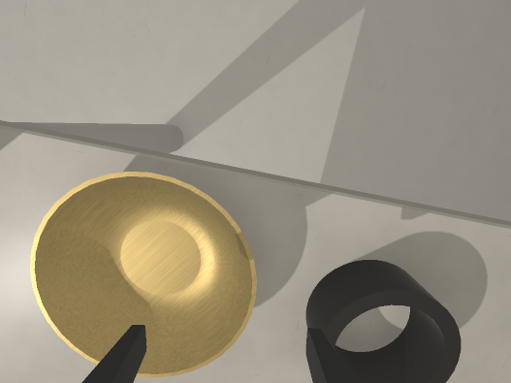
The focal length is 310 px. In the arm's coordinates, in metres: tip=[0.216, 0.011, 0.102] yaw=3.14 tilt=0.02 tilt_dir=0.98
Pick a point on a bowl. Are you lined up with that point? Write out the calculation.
Bowl: pixel (143, 271)
Where the gripper would land: (233, 276)
Error right in the image ≈ -0.072 m
Error up in the image ≈ -0.006 m
Image right, in the arm's axes = (cos(yaw), sin(yaw)) = (cos(3.14), sin(3.14)) = (-1.000, 0.002)
Image up, in the arm's axes = (-sin(yaw), cos(yaw)) = (-0.002, -1.000)
Move = error right * image right + error up * image up = -0.072 * (-1.000, 0.002) + (-0.006) * (-0.002, -1.000) = (0.072, 0.006) m
Goal = tip + move = (0.216, 0.011) + (0.072, 0.006) = (0.288, 0.017) m
Length of the move = sqrt(0.072^2 + 0.006^2) = 0.072 m
Lined up (within 0.02 m)? 0.072 >= 0.02, so no
